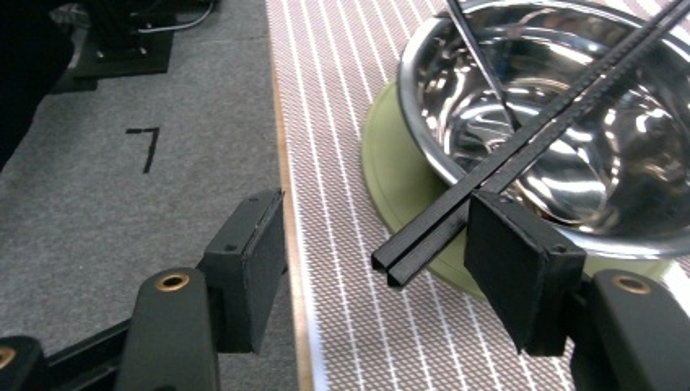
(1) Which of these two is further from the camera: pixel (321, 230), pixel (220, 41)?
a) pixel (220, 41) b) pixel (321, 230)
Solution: a
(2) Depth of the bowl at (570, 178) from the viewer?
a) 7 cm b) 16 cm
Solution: b
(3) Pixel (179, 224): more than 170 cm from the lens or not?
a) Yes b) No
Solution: b
